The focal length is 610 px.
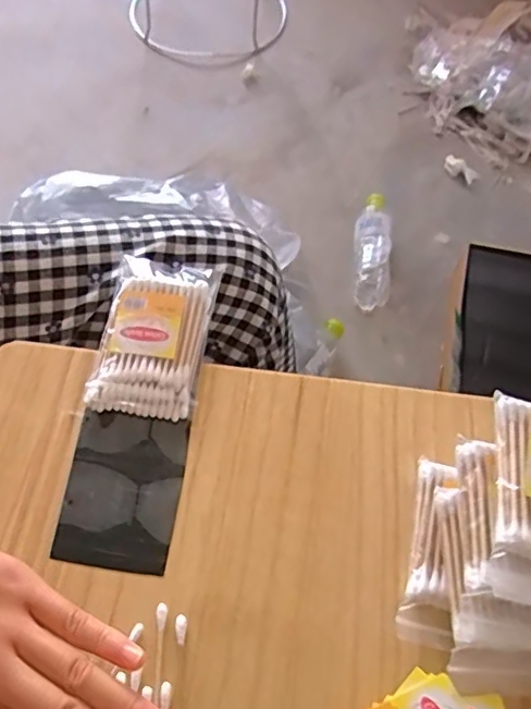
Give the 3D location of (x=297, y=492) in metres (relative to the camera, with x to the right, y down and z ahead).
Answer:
(0.017, 0.076, 0.332)

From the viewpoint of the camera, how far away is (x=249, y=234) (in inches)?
17.96

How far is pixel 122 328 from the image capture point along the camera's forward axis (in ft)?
1.182

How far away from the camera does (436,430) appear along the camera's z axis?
361 mm

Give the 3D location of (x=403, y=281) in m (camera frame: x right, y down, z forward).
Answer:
(0.233, -0.120, 1.128)

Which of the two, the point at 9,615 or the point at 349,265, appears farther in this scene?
the point at 349,265

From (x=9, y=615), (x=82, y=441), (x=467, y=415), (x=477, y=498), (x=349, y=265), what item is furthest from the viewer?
(x=349, y=265)

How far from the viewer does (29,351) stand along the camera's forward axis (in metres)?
0.361

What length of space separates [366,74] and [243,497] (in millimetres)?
1339

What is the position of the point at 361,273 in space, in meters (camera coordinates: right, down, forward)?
(0.153, -0.127, 1.063)

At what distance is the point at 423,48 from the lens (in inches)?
56.15

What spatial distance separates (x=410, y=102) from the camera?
136.4 cm

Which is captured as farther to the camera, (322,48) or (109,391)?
(322,48)

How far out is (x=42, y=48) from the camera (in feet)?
4.666

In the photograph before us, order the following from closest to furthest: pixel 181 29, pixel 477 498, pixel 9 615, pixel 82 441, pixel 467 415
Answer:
pixel 9 615 → pixel 477 498 → pixel 82 441 → pixel 467 415 → pixel 181 29

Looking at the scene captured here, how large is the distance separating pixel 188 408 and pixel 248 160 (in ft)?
3.224

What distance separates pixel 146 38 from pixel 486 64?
714 millimetres

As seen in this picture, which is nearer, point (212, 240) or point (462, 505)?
point (462, 505)

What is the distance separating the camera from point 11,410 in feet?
1.107

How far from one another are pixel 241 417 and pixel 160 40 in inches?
52.28

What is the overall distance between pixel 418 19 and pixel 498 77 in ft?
1.014

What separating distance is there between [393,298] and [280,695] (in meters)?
0.886

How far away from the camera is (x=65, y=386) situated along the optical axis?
35.0cm
